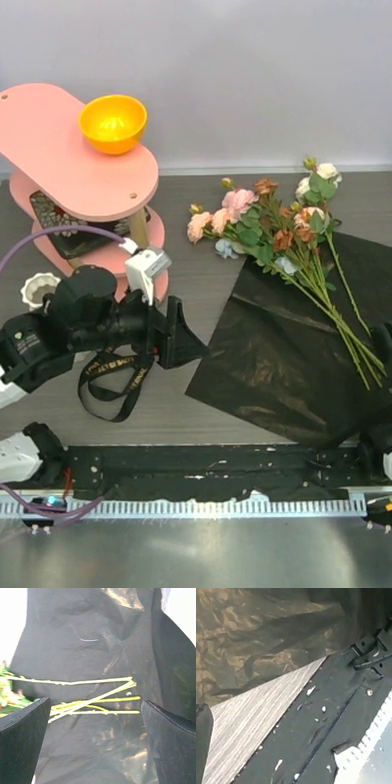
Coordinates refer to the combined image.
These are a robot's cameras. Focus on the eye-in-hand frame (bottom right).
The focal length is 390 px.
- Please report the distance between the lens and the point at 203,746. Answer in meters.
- Roughly 0.142 m from the viewpoint.
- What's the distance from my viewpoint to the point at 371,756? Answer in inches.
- The point at 371,756 sits about 19.8 in away.
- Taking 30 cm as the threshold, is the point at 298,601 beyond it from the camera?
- Yes
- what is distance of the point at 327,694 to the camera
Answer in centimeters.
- Depth: 47.6 cm.
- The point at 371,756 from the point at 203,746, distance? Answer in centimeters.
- Somewhere around 39.2 cm.
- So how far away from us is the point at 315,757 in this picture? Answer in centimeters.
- Roughly 45.7 cm from the viewpoint.
